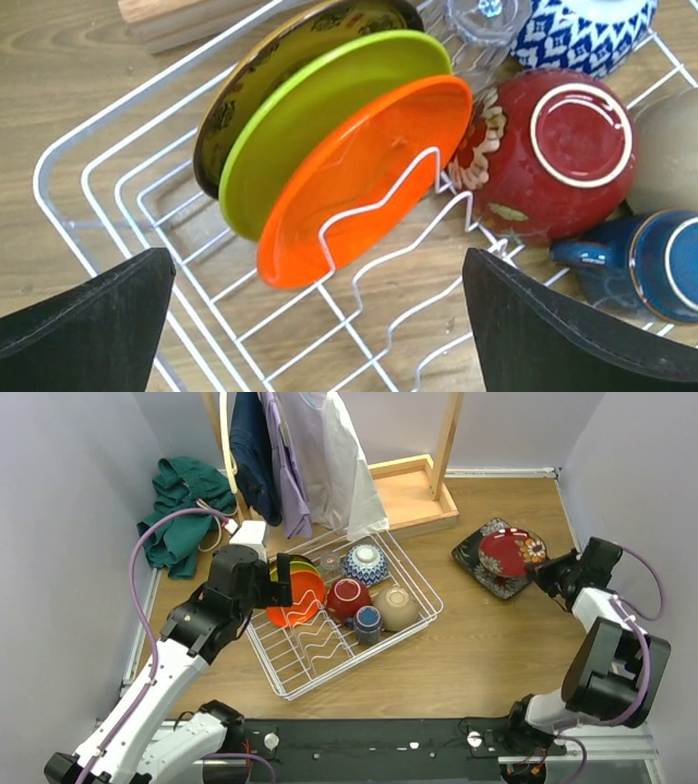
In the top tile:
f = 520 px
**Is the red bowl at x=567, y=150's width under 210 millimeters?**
yes

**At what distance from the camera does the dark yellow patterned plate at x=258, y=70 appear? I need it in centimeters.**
The depth is 25 centimeters.

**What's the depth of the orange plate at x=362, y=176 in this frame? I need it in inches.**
It's 11 inches away.

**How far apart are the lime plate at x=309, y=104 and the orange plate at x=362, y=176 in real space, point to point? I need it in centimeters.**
They're about 5 centimeters apart.

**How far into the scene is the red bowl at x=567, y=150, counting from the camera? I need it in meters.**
I'd say 0.28 meters.

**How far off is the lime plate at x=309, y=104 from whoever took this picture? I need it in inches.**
10 inches from the camera.

